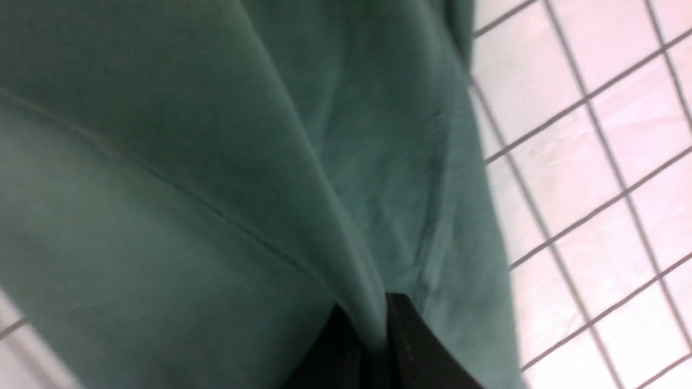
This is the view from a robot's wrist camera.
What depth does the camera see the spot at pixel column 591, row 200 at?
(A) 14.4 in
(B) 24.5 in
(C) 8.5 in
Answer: (C) 8.5 in
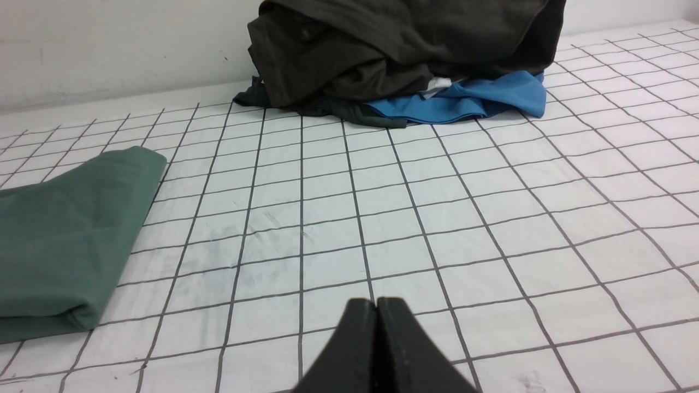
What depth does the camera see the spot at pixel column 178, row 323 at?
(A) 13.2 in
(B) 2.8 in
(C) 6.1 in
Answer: (A) 13.2 in
